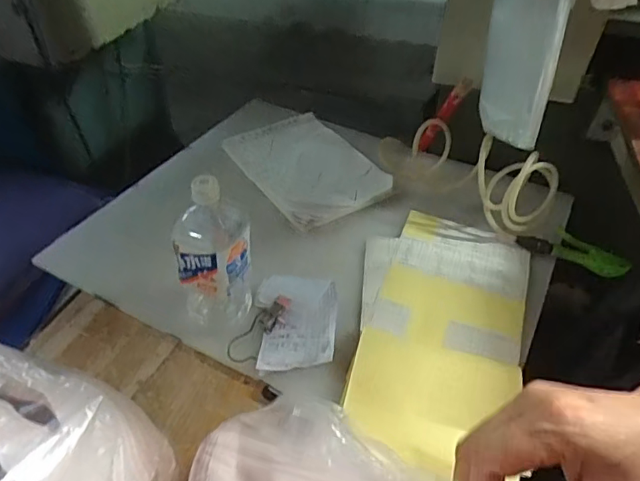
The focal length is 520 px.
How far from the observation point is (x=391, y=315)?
2.269ft

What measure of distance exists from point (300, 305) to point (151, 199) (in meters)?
0.275

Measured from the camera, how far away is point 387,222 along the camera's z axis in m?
0.856

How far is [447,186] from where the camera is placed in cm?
92.2

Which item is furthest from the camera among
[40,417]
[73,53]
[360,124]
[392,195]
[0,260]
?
[360,124]

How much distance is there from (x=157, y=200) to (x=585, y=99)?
691 mm

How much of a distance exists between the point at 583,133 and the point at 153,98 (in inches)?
45.79

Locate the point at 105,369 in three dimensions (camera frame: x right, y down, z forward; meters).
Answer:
(-0.264, 0.158, 0.641)

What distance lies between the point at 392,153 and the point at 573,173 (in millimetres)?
324

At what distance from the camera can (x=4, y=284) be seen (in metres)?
1.171

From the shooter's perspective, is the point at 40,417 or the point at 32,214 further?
the point at 32,214

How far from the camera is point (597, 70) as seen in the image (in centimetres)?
79.3

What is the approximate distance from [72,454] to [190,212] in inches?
10.44

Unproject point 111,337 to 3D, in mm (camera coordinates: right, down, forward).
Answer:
(-271, 126, 681)

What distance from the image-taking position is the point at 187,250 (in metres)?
0.585

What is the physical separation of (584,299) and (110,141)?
1.296 meters

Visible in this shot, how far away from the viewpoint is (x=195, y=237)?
584 mm

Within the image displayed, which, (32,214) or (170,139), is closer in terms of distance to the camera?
(32,214)

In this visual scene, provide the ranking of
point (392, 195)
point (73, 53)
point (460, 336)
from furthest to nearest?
1. point (73, 53)
2. point (392, 195)
3. point (460, 336)

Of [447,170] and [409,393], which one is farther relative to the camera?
[447,170]

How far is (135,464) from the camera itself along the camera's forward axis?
1.512 ft

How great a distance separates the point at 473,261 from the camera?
0.781 meters

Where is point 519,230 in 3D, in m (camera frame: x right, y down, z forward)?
(0.303, -0.015, 0.794)
